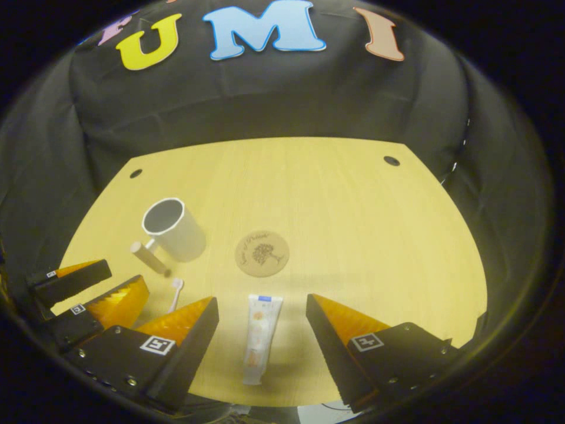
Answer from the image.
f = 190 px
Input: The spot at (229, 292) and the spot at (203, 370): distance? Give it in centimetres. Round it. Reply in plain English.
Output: Straight-line distance, the spot at (229, 292) to the spot at (203, 370): 13 cm.
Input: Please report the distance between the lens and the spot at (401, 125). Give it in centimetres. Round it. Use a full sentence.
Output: The camera sees the spot at (401, 125) at a depth of 51 cm.
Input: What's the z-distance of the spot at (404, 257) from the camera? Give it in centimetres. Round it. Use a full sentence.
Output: The spot at (404, 257) lies at roughly 27 cm from the camera.
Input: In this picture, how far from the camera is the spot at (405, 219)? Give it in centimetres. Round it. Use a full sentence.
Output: The spot at (405, 219) lies at roughly 33 cm from the camera.
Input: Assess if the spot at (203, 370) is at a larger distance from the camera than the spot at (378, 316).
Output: no
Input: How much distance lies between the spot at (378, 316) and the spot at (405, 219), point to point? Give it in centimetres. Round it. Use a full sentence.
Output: The spot at (405, 219) lies at a distance from the spot at (378, 316) of about 22 cm.
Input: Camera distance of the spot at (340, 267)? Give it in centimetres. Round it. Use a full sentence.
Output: Along the camera's viewing axis, the spot at (340, 267) is 26 cm out.
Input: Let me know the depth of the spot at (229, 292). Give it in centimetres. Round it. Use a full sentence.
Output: Relative to the camera, the spot at (229, 292) sits at a depth of 23 cm.
